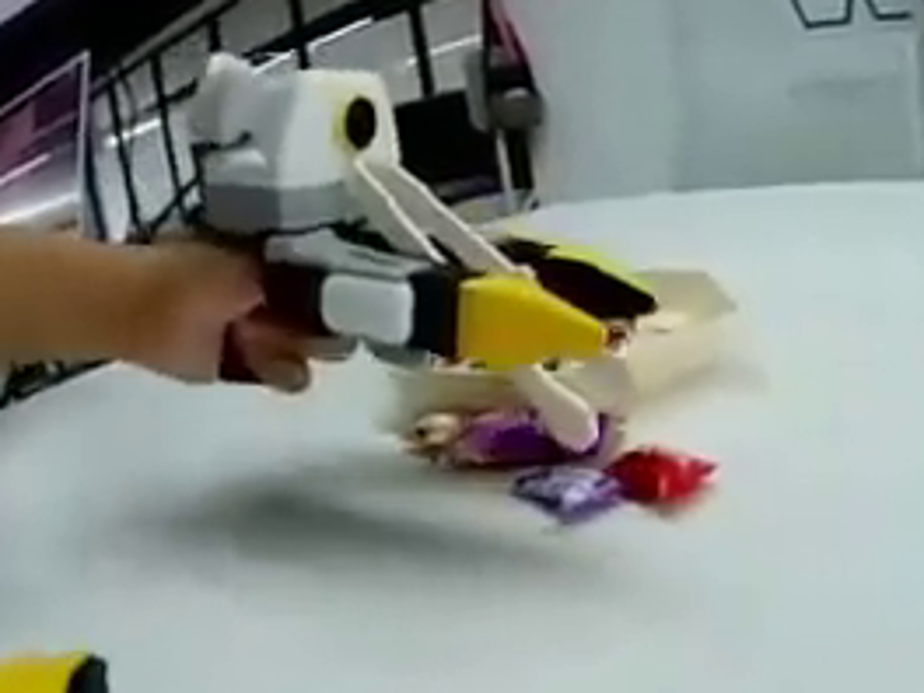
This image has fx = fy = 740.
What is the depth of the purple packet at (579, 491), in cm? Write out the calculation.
Physical span ≈ 3.4 cm
Opposite edges: (531, 500), (618, 485)
Span in the image = √((618 - 531)² + (500 - 485)²) = 88 px
Distance = focal length × physical span / span in the image = 740 × 3.4 / 88 = 28.6 cm
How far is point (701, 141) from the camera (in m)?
2.633
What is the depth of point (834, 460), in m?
0.276
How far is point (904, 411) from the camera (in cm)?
30.4
